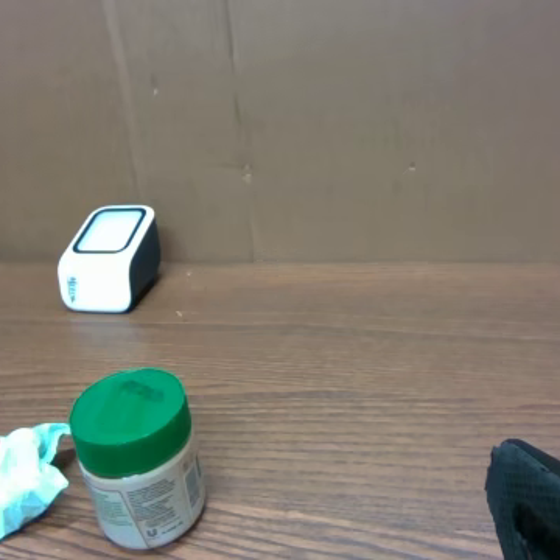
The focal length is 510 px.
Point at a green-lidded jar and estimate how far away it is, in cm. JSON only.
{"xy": [131, 414], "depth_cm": 27.5}
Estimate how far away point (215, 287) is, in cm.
60.6
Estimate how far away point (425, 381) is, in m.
0.404
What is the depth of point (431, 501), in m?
0.301
